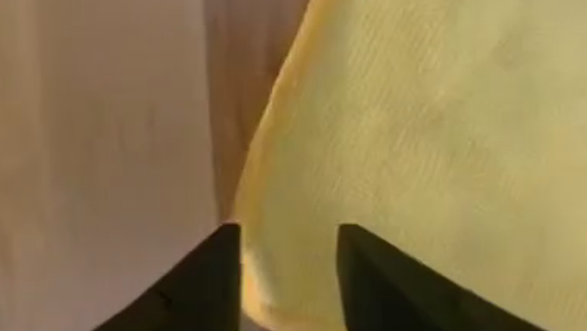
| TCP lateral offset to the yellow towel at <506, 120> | Right: 6 centimeters |
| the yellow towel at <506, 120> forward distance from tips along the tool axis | 4 centimeters |
